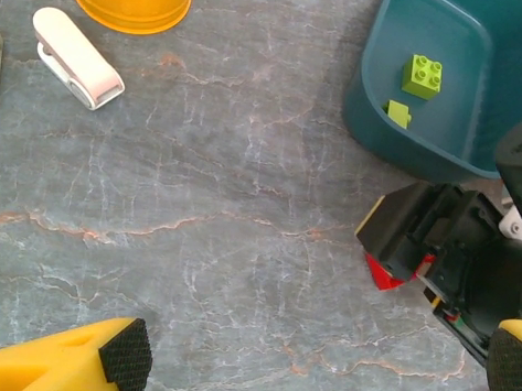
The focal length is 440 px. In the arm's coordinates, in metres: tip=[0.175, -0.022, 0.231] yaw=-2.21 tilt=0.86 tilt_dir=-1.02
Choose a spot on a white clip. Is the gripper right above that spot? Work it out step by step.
White clip: at (76, 55)
Going straight down, the gripper lands at: (193, 333)
Gap right in the picture ≈ -0.093 m
Gap up in the picture ≈ 0.175 m
Picture right, in the arm's axes = (cos(yaw), sin(yaw)) = (cos(-2.21), sin(-2.21)) = (-0.597, -0.803)
Picture up, in the arm's axes = (-sin(yaw), cos(yaw)) = (0.803, -0.597)
Move = gap right × picture right + gap up × picture up = -0.093 × (-0.597, -0.803) + 0.175 × (0.803, -0.597) = (0.196, -0.030) m
New position = tip + move = (0.175, -0.022) + (0.196, -0.030) = (0.371, -0.052) m
Length of the move = √(0.196² + (-0.030)²) = 0.198 m
Lined up (within 0.02 m)? 0.198 ≥ 0.02, so no
